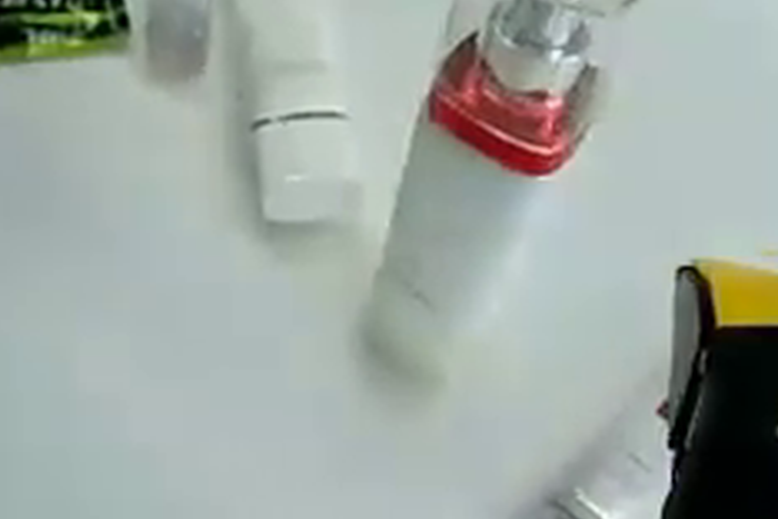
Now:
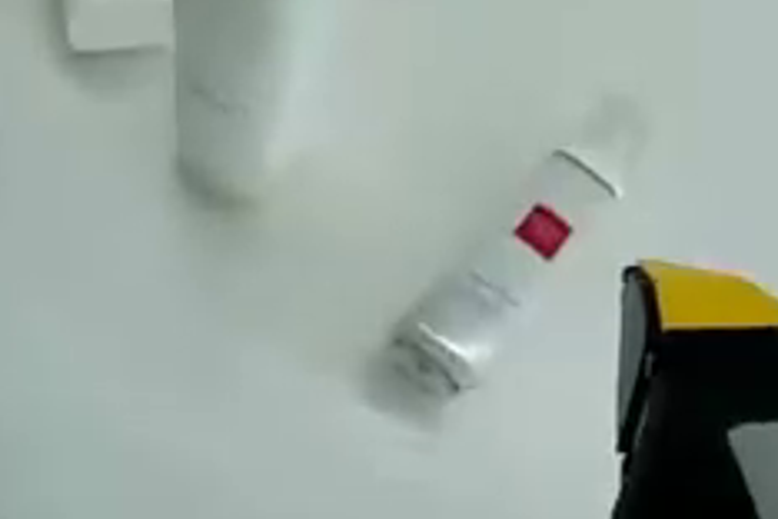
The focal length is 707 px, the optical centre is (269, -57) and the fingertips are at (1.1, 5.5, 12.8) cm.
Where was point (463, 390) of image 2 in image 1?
out of view
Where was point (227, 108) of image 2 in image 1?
[432, 305]
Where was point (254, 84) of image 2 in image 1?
[464, 286]
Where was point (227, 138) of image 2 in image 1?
[426, 327]
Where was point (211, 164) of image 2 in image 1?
[403, 344]
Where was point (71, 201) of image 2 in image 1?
[257, 360]
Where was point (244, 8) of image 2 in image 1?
[473, 228]
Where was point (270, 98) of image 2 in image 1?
[472, 300]
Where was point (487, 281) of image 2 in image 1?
[633, 455]
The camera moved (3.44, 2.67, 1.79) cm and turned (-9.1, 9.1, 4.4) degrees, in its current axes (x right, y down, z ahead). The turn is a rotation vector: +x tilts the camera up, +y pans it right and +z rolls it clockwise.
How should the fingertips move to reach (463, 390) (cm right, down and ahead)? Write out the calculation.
Match in image 1: out of view, so can't triangulate
Depth ≈ 16.0 cm
Right of the camera ≈ 5.3 cm
Down from the camera ≈ 12.3 cm
From the fingertips = (right, down, depth) - fingertips = (5.3, 12.3, 16.0) - (1.1, 5.5, 12.8) = (4.2, 6.8, 3.2) cm
Is that point where the fingertips would close? no
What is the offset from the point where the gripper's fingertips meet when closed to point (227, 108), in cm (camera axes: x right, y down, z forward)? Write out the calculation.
Match in image 1: (432, 305)
Lens distortion: too large to triangulate
Depth ≈ 18.7 cm
Right of the camera = (x - centre x) · depth / focal length = (227 - 269) · 18.7 / 707 = -1.1 cm
Down from the camera = (y - centre y) · depth / focal length = (108 - (-57)) · 18.7 / 707 = 4.4 cm
From the fingertips = (right, down, depth) - fingertips = (-1.1, 4.4, 18.7) - (1.1, 5.5, 12.8) = (-2.2, -1.1, 5.9) cm
Is that point where the fingertips would close? no
